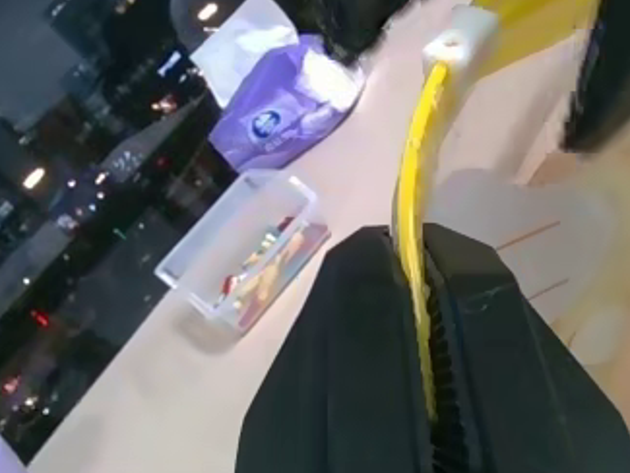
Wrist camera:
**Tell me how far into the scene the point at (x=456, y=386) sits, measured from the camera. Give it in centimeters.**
6.7 centimeters from the camera.

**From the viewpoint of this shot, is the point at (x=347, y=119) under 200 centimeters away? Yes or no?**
yes

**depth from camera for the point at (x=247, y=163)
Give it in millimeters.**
The point at (x=247, y=163) sits about 701 millimeters away.

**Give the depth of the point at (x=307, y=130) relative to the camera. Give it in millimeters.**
It's about 660 millimeters away.

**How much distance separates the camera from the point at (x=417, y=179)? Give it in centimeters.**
Depth: 9.2 centimeters.

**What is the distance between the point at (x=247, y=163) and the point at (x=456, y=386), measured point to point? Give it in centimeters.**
Approximately 64.2 centimeters.

